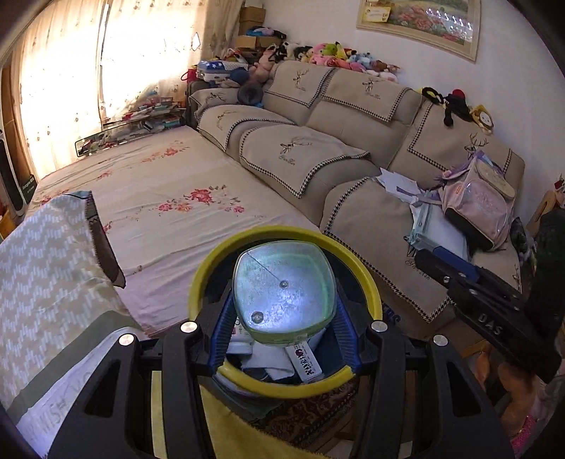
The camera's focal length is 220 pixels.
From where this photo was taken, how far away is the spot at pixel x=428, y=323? 26.2 in
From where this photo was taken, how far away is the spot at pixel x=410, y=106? 39.7 in
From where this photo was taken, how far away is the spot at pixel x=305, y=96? 59.1 in
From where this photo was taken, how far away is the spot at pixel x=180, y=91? 77.9 in
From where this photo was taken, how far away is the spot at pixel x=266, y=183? 50.8 in
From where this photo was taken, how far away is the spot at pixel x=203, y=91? 64.0 in
